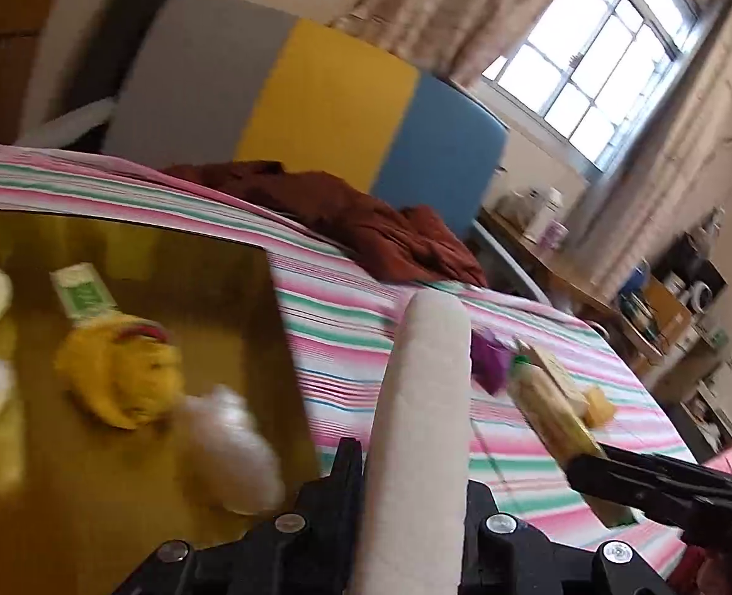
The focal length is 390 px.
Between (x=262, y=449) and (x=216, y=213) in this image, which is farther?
(x=216, y=213)

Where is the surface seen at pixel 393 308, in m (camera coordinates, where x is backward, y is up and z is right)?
(-0.455, -0.013, 0.032)

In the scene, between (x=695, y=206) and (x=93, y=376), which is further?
(x=695, y=206)

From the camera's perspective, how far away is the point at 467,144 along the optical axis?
3.657 feet

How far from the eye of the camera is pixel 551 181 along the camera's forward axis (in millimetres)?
1580

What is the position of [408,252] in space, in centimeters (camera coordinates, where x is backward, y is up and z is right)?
(-54.2, 6.4, 6.0)

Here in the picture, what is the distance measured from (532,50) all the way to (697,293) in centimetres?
191.5

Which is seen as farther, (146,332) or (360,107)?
(360,107)

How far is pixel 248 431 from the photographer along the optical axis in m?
0.18

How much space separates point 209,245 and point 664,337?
2433 mm

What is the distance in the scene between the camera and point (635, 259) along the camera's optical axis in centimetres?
159.8

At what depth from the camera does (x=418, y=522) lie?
62 mm

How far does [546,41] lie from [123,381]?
71.59 inches

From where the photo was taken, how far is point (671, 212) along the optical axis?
1465 millimetres

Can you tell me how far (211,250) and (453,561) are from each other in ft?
0.98

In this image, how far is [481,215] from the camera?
1.51 m

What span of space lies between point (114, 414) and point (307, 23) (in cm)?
105.3

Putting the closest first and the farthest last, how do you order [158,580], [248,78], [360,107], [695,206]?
[158,580] → [248,78] → [360,107] → [695,206]

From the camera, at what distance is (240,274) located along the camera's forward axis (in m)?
0.32

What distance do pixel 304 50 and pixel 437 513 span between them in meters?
1.08

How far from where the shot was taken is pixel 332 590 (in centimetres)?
5.6

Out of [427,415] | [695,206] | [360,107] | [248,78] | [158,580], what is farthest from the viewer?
[695,206]

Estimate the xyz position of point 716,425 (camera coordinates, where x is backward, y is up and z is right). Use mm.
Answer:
(-1805, -821, 2518)
